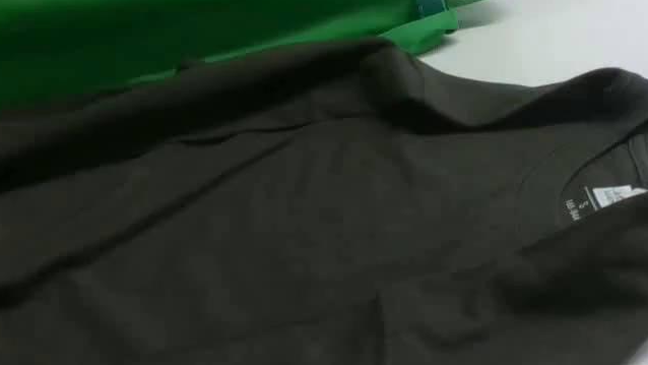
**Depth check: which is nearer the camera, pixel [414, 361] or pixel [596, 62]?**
pixel [414, 361]

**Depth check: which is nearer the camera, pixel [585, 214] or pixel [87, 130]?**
pixel [585, 214]

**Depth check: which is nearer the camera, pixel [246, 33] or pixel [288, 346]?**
pixel [288, 346]

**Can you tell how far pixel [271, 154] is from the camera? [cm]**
58.1

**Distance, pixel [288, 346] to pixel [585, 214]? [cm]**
16.7

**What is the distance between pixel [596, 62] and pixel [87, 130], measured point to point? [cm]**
33.9

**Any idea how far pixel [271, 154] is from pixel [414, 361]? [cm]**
22.6

